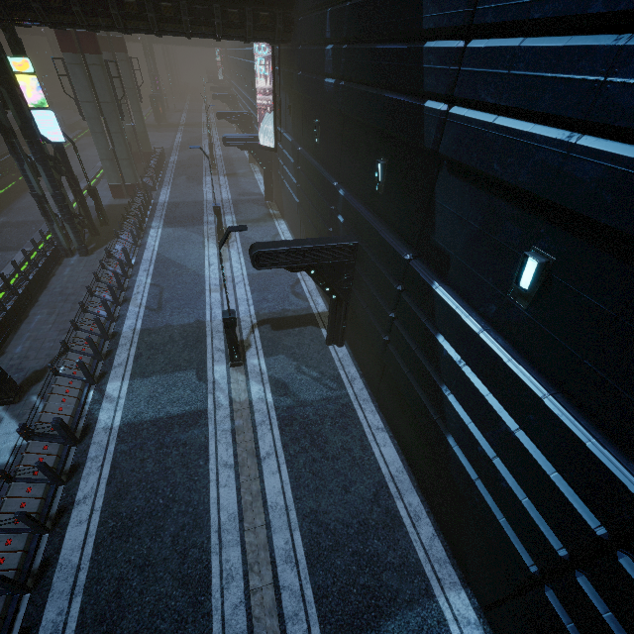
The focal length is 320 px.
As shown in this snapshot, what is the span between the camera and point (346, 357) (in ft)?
43.8

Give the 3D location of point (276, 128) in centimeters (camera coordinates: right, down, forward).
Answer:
(-256, -1204, 2022)

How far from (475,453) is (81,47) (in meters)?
29.7

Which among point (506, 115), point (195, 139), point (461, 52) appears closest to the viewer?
point (506, 115)

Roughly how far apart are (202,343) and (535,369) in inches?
469

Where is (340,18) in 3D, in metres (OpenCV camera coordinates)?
(0.72, -9.22, 9.78)

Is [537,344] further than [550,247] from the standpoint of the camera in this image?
Yes

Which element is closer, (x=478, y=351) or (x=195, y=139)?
(x=478, y=351)

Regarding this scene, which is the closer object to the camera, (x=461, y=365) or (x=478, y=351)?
(x=478, y=351)

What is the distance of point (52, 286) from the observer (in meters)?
16.1

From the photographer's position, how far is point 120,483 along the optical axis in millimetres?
9047

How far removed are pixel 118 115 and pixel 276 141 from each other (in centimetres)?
1191

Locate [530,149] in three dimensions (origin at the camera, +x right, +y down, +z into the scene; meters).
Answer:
(3.00, -2.36, 4.46)

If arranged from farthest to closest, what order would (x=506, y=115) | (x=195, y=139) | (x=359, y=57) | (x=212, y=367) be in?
(x=195, y=139)
(x=212, y=367)
(x=359, y=57)
(x=506, y=115)

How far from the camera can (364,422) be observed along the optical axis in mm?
10977

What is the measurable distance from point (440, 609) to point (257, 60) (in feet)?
113

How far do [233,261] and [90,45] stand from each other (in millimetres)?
16455

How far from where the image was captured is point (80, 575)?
7457mm

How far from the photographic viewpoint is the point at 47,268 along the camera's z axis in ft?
54.9

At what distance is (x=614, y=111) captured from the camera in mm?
3475

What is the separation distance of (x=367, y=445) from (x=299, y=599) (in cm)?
433

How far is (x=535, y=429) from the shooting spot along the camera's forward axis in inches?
197

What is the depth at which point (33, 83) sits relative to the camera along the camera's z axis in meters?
13.7
